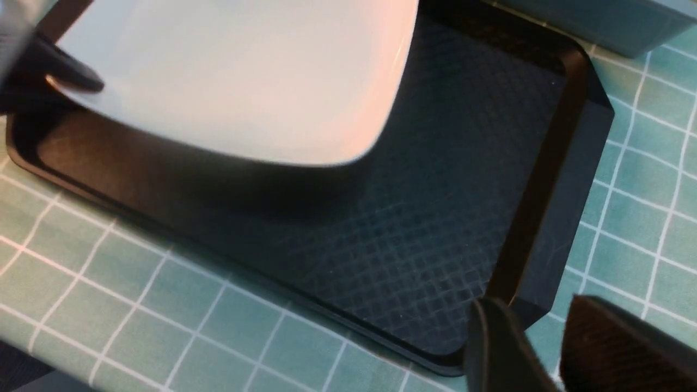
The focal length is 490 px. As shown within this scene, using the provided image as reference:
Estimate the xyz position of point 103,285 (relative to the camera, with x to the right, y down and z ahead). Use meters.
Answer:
(-0.181, 0.057, 0.352)

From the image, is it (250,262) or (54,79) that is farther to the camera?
(250,262)

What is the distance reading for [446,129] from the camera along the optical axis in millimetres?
405

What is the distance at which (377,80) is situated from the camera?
1.309ft

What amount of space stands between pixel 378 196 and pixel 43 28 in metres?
0.289

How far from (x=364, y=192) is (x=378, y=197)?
1.1 cm

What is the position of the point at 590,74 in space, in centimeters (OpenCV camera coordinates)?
(18.9, -10.6, 40.5)

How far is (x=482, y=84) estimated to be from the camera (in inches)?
16.57

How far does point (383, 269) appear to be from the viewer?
14.40 inches

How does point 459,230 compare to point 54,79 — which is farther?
point 459,230

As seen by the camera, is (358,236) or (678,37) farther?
(678,37)

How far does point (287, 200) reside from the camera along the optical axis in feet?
1.241

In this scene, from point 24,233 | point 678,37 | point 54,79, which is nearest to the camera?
point 54,79

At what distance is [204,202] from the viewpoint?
0.374m

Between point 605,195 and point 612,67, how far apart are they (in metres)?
0.124

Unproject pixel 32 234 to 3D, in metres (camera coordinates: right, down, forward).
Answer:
(-0.237, 0.021, 0.361)

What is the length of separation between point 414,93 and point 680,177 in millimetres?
230

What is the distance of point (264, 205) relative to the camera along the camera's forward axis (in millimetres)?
376

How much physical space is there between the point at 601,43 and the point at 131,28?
15.82 inches

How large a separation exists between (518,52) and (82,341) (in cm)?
40.9

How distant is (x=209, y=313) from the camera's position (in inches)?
13.78

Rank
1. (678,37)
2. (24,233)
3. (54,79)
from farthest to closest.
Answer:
(678,37) > (24,233) > (54,79)

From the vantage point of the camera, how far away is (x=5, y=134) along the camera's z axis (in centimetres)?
37.4
